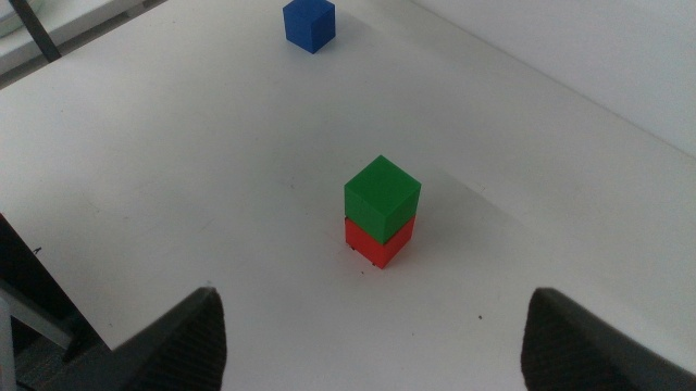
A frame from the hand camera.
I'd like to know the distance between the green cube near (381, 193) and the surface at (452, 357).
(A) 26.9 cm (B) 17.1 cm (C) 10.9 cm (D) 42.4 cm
B
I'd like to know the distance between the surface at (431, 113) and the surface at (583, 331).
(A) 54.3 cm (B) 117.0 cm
A
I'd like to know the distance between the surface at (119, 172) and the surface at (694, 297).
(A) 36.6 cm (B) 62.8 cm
B
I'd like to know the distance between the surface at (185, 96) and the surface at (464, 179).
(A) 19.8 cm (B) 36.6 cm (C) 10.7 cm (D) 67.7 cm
B
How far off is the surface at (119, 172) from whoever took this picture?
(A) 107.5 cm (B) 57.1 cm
B
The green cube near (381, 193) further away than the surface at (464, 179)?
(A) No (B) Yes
A
